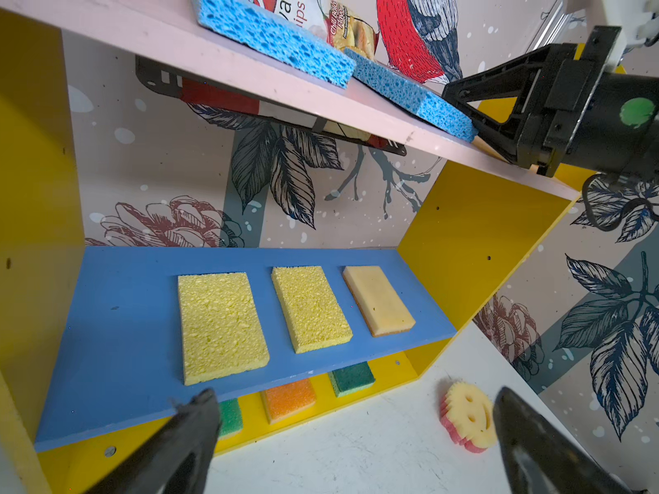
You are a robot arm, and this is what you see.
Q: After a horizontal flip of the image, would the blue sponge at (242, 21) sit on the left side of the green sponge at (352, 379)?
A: No.
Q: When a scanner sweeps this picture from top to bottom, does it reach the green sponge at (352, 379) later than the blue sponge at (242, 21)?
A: Yes.
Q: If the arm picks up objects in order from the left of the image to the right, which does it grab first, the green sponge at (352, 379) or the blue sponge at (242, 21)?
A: The blue sponge.
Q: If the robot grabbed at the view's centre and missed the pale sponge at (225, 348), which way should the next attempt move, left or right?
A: Left.
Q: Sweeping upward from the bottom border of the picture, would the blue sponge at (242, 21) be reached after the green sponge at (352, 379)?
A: Yes.
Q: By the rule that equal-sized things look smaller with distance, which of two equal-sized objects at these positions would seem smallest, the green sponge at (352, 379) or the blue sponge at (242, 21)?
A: The green sponge.
